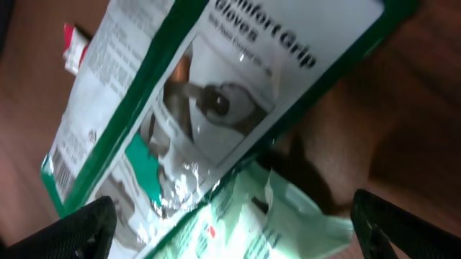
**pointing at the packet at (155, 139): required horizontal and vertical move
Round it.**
left: 4 centimetres and up: 1 centimetre

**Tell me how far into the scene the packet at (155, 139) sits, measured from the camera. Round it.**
13 centimetres

